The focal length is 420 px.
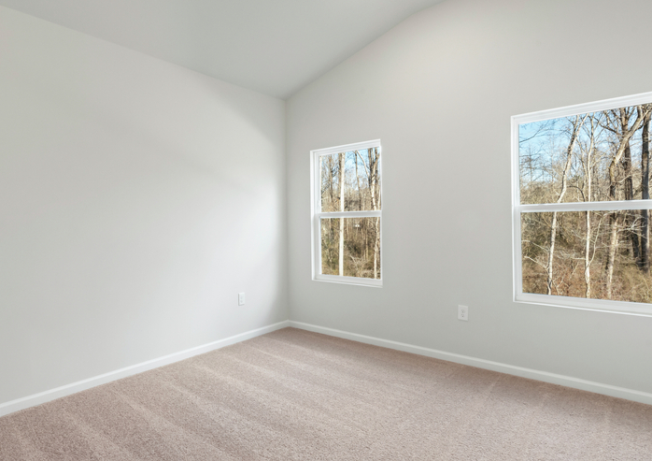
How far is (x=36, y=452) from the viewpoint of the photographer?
205cm

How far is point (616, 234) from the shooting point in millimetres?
2899

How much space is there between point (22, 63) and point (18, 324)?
164 centimetres

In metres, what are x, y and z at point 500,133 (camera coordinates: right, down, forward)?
(1.29, -0.72, 3.24)

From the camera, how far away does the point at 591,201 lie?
298 centimetres

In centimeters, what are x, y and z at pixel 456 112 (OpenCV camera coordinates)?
(102, -93, 343)

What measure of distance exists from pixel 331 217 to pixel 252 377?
6.02ft

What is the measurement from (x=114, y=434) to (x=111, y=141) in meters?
1.98

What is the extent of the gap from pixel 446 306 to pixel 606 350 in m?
1.07

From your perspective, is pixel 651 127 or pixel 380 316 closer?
pixel 651 127

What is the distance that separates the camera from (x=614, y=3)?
2.80 metres

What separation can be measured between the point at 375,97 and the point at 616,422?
9.60ft

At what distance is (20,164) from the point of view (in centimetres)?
253

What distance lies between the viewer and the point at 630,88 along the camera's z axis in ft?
9.06

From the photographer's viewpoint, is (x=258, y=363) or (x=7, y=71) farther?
(x=258, y=363)

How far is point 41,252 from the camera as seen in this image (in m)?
2.63

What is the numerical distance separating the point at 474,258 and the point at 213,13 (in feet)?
8.72

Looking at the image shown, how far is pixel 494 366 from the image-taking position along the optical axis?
3.28 m

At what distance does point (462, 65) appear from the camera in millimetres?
3394

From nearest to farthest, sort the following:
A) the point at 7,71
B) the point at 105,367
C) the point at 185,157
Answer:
the point at 7,71, the point at 105,367, the point at 185,157

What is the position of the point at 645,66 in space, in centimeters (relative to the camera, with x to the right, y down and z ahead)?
(194, -99, 271)

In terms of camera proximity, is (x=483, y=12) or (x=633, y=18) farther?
(x=483, y=12)

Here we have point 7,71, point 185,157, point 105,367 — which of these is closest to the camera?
point 7,71
